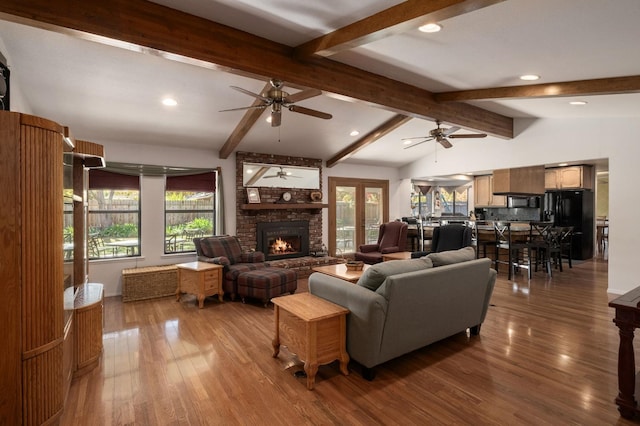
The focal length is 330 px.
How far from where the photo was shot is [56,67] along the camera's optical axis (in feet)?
10.5

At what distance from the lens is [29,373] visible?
1.78 m

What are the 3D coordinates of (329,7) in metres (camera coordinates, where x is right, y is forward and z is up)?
(0.07, 2.27, 1.42)

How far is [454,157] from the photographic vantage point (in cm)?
755

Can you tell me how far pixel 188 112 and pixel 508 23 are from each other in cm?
386

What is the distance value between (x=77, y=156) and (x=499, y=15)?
381 centimetres

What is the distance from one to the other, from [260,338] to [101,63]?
317 cm

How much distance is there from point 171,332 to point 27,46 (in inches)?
118

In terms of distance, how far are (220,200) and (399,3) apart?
4.73 meters

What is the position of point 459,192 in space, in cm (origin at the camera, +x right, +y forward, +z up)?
(464, 1091, 68)

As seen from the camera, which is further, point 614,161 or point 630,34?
point 614,161

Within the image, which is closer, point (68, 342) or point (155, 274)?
point (68, 342)

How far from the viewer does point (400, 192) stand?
912cm

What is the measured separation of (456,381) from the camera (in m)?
2.56

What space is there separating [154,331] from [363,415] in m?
2.61

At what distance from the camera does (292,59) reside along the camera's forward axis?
3.04m

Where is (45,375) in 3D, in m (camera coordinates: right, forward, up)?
(-1.56, 1.86, -0.92)

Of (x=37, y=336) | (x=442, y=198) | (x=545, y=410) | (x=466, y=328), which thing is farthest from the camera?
(x=442, y=198)

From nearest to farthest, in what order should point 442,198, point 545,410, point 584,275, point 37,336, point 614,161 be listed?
point 37,336, point 545,410, point 614,161, point 584,275, point 442,198

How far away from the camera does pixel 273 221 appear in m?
6.77

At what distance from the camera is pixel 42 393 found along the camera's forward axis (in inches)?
72.4

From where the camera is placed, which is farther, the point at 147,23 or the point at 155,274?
the point at 155,274

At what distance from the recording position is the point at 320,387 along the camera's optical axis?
98.3 inches
